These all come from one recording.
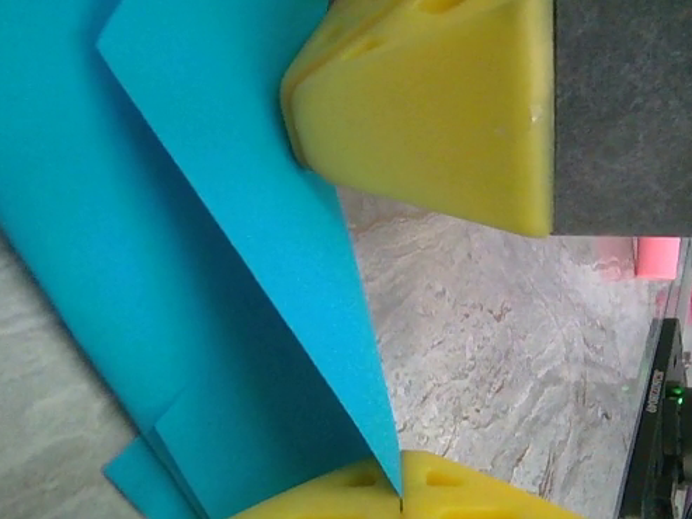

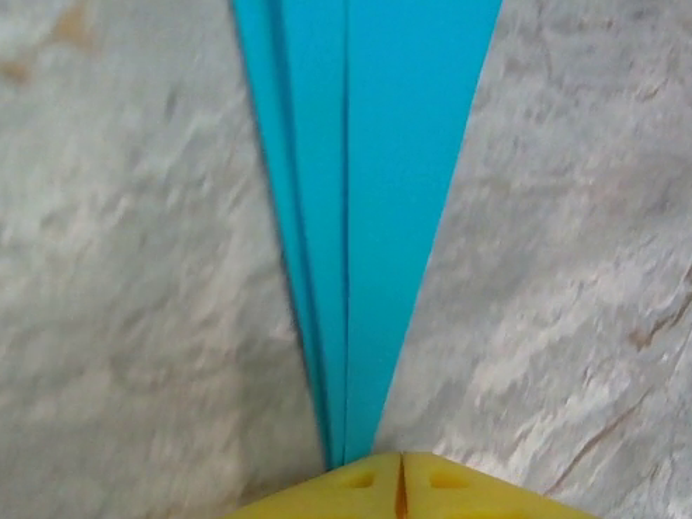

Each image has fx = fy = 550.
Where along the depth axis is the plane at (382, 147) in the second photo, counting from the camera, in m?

Roughly 0.08 meters from the viewpoint.

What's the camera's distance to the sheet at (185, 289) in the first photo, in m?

It's about 0.07 meters away.

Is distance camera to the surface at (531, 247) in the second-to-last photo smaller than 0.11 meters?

No

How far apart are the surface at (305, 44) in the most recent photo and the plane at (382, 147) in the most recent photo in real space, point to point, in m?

It's about 0.02 meters.

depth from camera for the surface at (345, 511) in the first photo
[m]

Estimated at 0.07 meters.

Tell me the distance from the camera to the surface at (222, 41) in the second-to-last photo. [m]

Approximately 0.08 meters.

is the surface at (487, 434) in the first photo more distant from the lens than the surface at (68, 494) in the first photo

Yes

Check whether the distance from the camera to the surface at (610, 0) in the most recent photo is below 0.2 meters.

Yes

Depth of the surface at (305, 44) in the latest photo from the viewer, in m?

Roughly 0.07 meters.

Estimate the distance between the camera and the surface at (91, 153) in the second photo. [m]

Roughly 0.06 meters from the viewpoint.

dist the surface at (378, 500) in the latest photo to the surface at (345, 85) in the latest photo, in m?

Roughly 0.06 meters.

